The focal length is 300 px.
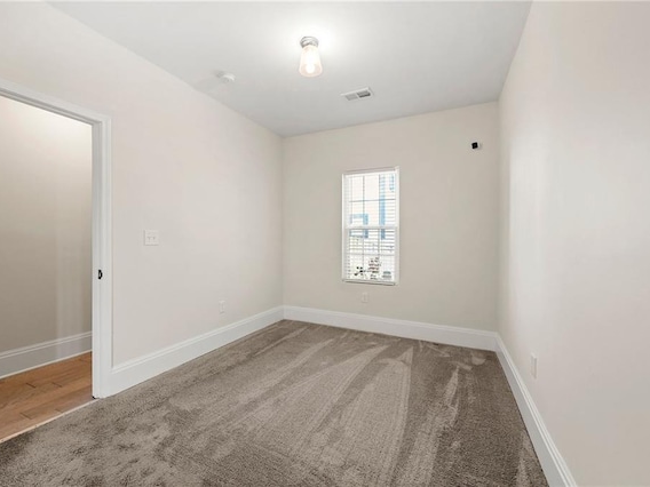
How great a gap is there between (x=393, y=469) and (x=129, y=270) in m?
2.30

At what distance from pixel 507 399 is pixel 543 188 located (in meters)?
1.58

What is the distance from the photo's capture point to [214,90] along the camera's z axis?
3003mm

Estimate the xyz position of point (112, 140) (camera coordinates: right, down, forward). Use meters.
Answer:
(-1.64, -0.80, 2.23)

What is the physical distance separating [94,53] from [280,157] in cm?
254

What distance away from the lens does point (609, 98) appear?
1.09 m

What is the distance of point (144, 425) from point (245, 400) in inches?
25.9

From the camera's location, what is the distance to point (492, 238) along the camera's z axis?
337 cm

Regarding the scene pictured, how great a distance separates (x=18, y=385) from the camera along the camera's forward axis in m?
2.39

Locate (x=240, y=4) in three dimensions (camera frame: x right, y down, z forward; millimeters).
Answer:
(-541, -1528, 1885)

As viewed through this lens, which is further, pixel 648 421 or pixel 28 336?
pixel 28 336

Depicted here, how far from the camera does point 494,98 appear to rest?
10.8 feet

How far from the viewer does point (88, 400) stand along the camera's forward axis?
7.06 ft

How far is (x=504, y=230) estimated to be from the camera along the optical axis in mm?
3016

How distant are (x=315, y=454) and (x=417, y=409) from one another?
85 cm

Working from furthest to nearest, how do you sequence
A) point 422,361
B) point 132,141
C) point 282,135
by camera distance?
point 282,135
point 422,361
point 132,141

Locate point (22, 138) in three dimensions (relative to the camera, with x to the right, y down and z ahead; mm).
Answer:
(-2875, -993, 2696)

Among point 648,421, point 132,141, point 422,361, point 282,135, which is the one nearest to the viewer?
point 648,421

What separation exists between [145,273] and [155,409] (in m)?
1.07

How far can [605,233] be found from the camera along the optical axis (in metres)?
1.10

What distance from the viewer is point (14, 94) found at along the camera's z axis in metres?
1.75

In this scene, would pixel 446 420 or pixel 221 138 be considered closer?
pixel 446 420

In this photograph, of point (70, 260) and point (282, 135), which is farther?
point (282, 135)
